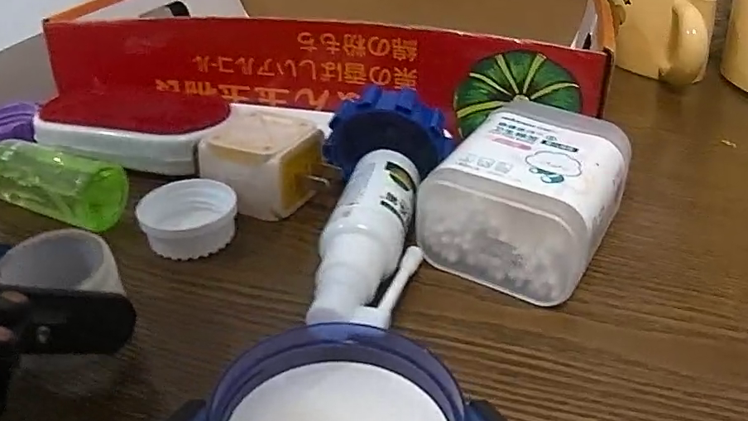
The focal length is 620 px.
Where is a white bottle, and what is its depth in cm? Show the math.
Pixel: (362, 240)
Opposite edges: (323, 229), (402, 251)
Size in the image = √((402 - 323)² + (251 - 229)²) = 82 px
Actual size ≈ 2.9 cm
Distance from the camera = focal length × actual size / size in the image = 620 × 2.9 / 82 = 21.9 cm
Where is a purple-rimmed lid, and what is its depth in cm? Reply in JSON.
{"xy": [311, 345], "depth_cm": 15.8}
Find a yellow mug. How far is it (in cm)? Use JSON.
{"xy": [665, 20], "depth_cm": 40.4}
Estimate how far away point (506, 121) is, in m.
0.242
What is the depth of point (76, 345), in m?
0.154
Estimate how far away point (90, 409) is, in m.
0.177
